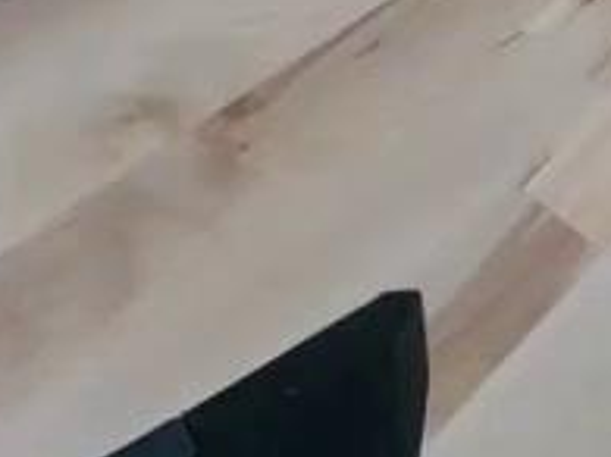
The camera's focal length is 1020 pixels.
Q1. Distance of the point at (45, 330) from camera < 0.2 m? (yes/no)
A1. No

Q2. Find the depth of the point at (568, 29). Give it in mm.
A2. 411 mm

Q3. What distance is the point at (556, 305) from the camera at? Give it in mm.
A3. 342 mm

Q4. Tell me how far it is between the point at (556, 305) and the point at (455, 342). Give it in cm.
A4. 3.8 cm

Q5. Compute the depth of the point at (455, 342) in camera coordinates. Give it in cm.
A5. 33.4 cm

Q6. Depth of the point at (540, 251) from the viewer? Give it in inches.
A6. 13.9 in

